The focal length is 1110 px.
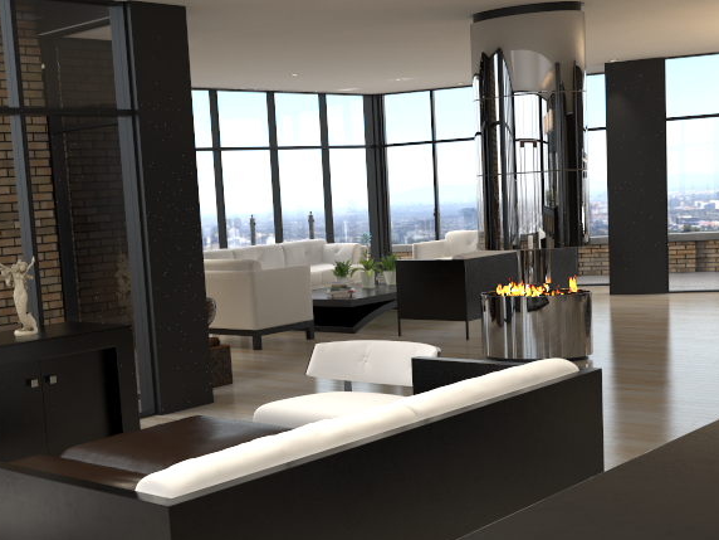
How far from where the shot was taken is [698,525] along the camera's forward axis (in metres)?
1.13

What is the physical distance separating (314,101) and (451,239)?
2.59 metres

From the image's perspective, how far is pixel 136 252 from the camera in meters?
7.39

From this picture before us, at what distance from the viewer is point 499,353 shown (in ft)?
29.4

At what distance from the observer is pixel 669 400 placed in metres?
7.09

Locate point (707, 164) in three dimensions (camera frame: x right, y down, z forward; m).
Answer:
(4.01, -1.21, 13.29)

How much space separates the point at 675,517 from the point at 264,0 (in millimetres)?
6861

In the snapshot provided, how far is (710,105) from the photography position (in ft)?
43.4

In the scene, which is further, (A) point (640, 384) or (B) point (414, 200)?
(B) point (414, 200)

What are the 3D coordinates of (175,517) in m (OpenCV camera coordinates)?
(-0.42, 0.56, 2.46)

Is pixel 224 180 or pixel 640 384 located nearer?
pixel 640 384

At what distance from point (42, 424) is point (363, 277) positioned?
6677 mm

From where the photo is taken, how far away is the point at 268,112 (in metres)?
14.0

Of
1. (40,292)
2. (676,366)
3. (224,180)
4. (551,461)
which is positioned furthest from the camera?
(224,180)

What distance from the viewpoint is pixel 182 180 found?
7575 millimetres

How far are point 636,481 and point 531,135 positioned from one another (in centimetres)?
756

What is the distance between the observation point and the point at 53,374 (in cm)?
604

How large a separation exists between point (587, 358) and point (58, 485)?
672 cm

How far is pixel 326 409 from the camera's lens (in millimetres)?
5074

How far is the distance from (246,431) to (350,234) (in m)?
10.9

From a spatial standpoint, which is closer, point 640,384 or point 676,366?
point 640,384

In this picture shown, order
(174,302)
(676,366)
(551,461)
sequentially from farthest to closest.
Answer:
(676,366) → (174,302) → (551,461)

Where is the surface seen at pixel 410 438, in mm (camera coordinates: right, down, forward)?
(144, 478, 3135)
